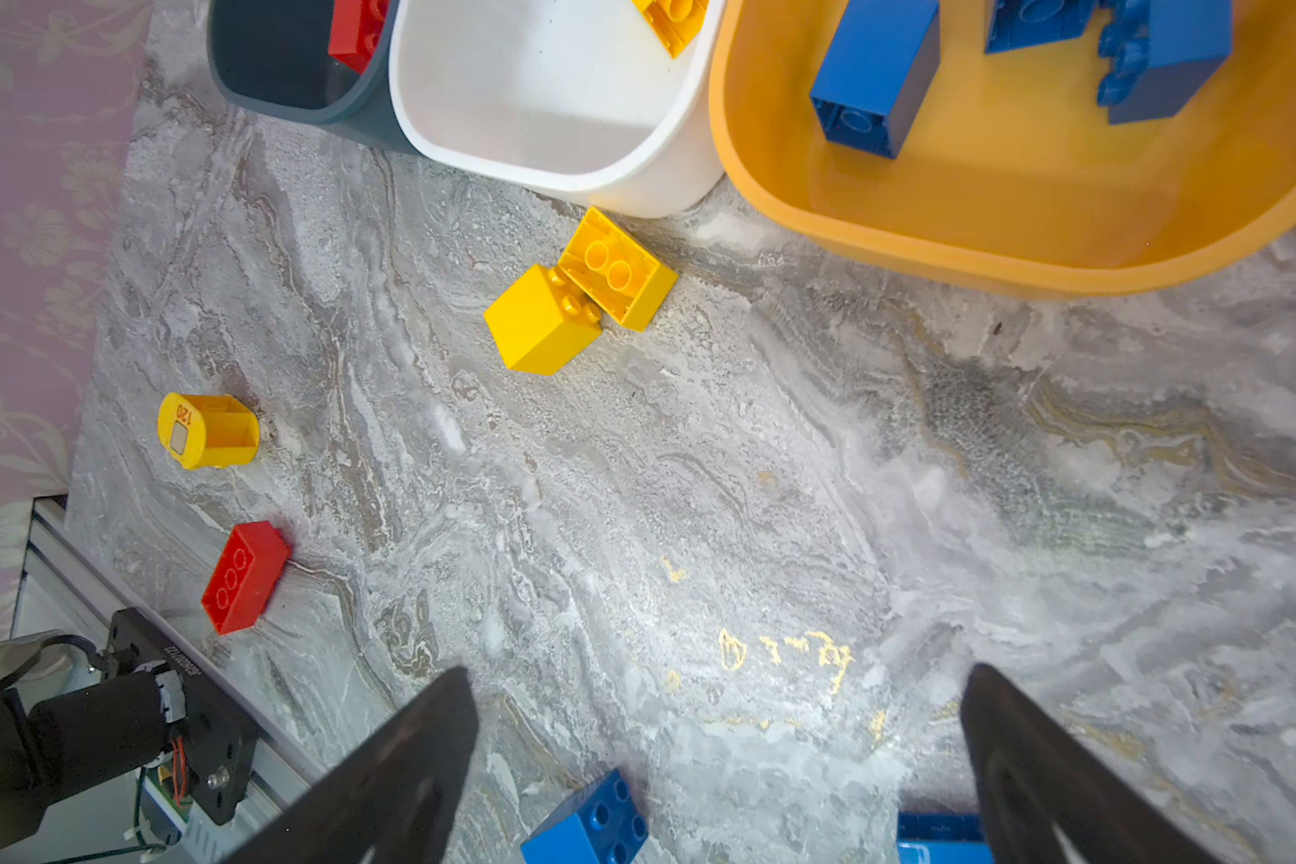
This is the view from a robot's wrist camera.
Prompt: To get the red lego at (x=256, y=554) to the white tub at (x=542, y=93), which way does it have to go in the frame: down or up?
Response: Up.

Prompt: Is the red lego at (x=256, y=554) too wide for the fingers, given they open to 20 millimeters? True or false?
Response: True.

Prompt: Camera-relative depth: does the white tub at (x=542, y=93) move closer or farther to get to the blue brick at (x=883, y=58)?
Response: Closer.

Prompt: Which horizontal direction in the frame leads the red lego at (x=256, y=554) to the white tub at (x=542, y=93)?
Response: Right.

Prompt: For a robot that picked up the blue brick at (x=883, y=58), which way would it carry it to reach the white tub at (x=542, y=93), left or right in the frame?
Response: Left.

